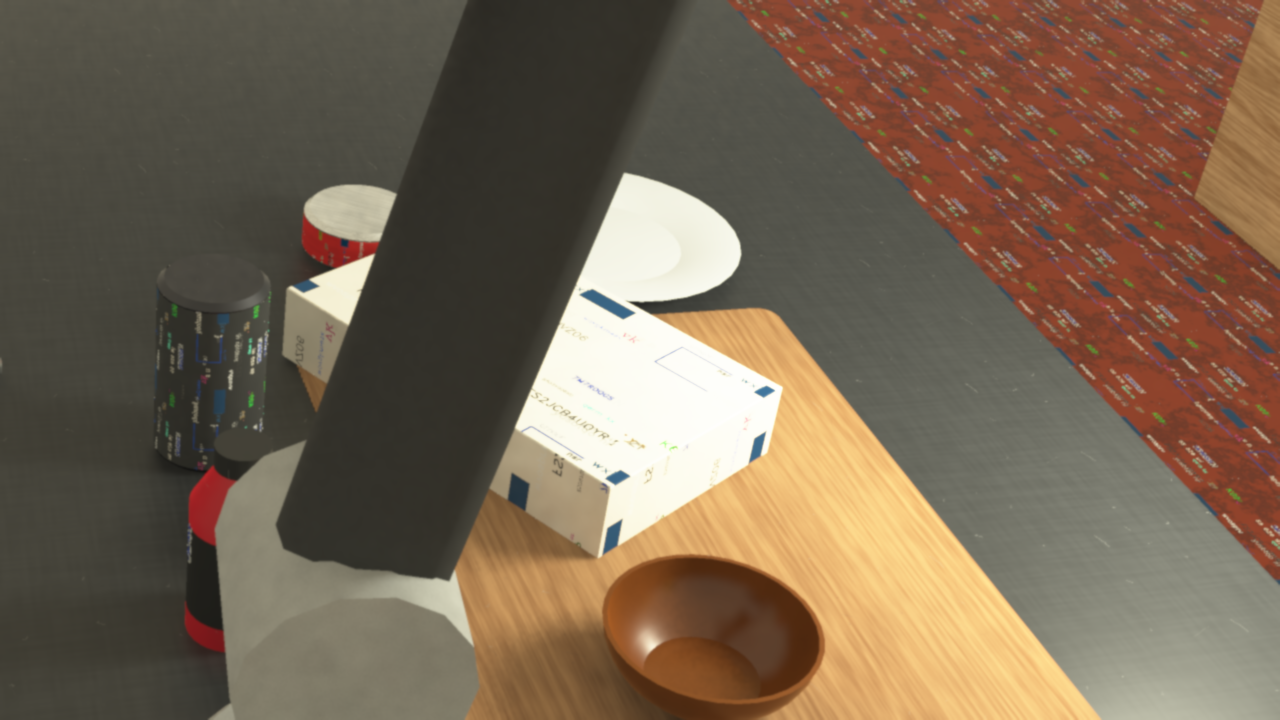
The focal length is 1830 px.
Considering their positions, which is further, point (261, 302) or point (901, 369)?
point (901, 369)

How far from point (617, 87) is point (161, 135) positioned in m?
0.910

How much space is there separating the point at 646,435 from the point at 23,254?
0.492 m

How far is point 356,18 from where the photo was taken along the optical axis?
1.771m

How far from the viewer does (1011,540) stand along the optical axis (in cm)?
120.2

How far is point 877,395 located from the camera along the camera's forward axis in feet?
4.364

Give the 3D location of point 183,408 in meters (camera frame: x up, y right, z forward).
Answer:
(-0.029, -0.274, 1.099)

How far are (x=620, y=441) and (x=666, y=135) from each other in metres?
0.585

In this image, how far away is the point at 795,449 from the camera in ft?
4.102

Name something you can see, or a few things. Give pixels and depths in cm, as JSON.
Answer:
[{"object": "bowl", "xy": [711, 637], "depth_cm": 106.0}]

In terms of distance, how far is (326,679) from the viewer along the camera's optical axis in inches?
30.56

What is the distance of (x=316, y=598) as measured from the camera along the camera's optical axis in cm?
75.8

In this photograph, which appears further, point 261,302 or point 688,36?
point 688,36

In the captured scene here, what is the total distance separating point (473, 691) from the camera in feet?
2.627

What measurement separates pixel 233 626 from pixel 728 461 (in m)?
0.474

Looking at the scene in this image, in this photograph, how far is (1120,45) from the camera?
4.259 metres

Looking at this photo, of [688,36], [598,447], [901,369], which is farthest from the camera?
[688,36]

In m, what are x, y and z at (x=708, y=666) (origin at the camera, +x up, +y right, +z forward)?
(-0.174, 0.039, 1.040)
